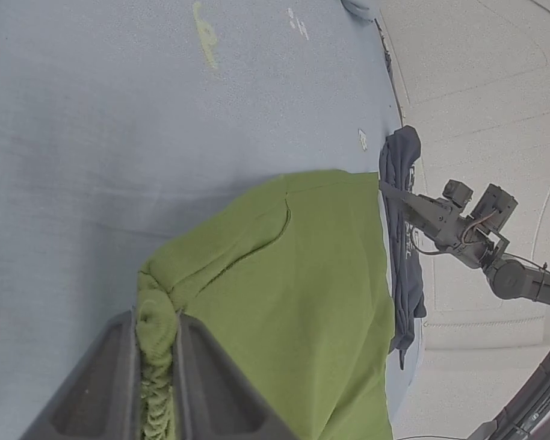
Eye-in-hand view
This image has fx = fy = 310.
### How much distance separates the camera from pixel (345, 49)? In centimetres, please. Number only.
53.2

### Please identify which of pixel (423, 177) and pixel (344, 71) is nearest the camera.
pixel (344, 71)

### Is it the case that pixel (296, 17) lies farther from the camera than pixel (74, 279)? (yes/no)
yes

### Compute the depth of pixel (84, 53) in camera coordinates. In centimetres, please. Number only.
10.3

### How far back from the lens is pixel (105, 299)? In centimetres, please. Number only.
11.1

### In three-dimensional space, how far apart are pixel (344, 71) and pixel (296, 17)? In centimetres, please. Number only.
16.4

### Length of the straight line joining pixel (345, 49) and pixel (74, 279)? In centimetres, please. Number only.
57.9

